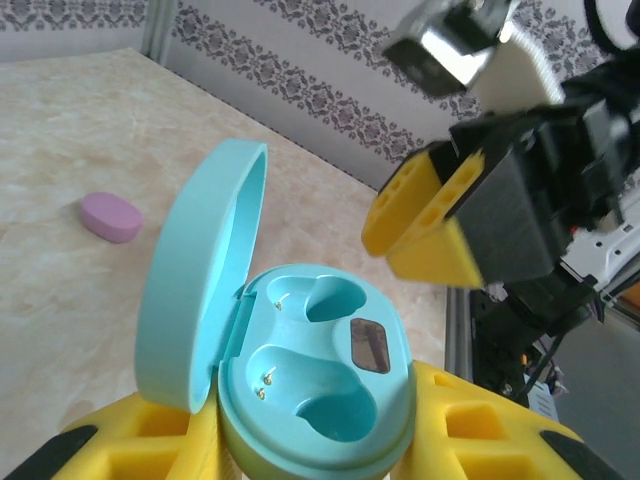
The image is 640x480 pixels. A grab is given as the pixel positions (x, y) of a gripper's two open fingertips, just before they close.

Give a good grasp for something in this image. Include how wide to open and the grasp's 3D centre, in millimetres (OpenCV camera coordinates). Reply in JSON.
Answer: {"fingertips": [[71, 222], [144, 229]], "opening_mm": 67, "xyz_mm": [-205, -17, 395]}

